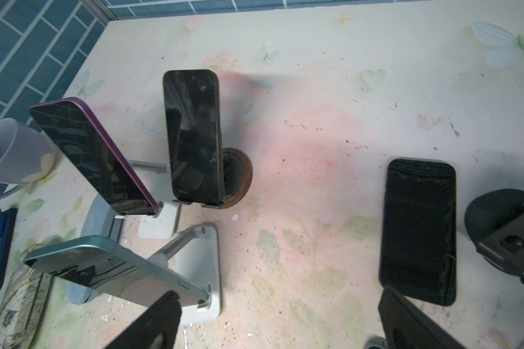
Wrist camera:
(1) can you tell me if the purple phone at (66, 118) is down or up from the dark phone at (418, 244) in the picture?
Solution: up
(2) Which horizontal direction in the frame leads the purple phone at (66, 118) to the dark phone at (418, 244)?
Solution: right
